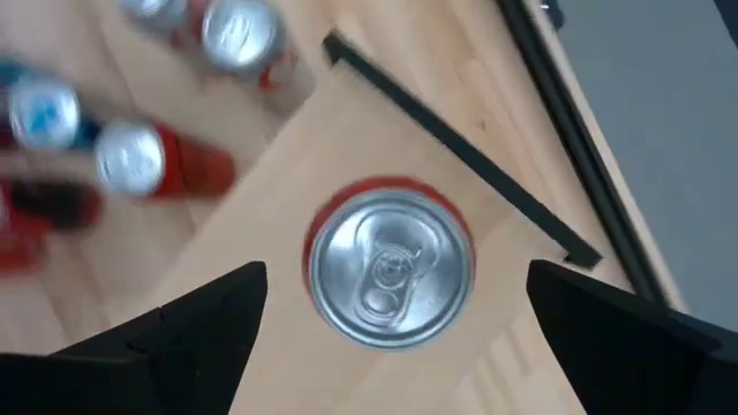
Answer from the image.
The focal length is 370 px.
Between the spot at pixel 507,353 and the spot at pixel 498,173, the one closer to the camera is the spot at pixel 498,173.
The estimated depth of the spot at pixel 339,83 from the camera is 9.6 in.
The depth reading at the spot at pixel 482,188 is 9.5 in.
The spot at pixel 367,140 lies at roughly 9.6 in from the camera.
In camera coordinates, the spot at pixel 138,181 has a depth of 10.9 in.
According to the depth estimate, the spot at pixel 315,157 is 9.7 in from the camera.
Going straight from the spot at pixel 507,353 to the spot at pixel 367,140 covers 11.1 in.
